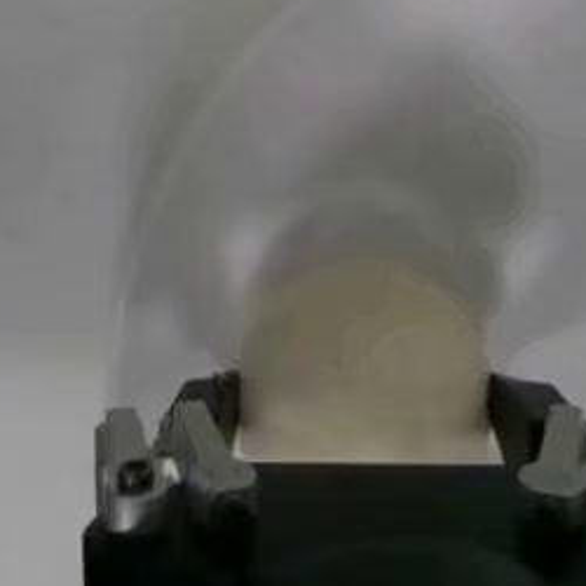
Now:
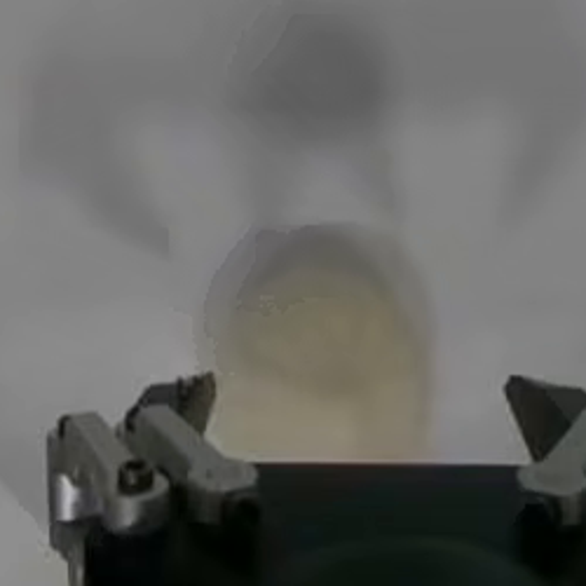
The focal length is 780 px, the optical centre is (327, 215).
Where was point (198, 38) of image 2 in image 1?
[490, 207]
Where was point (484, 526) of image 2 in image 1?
on the gripper
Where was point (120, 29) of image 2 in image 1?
[407, 183]
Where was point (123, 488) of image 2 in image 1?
on the gripper
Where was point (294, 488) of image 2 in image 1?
on the gripper
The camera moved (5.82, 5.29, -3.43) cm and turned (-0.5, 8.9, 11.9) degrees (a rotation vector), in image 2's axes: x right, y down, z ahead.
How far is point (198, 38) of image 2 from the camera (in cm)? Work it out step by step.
In image 1: (490, 207)
Lens distortion: small
Corrected for the turn = (490, 207) rotated by (0.5, -8.9, -11.9) degrees = (362, 180)
Parallax in x = 362 - 198 = 164 px
Pixels from centre = 362 - 327 = 35 px
Depth = (focal length · move right - pixels from centre · move ahead) / parallax = (780 · 5.82 - 35 · (-3.43)) / 164 = (4539.6 - (-120.05)) / 164 = 4659.65 / 164 = 28.4 cm
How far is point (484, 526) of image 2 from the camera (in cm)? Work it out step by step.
In image 1: it moves with the camera, so can't triangulate
Estimated depth ≈ 15.0 cm
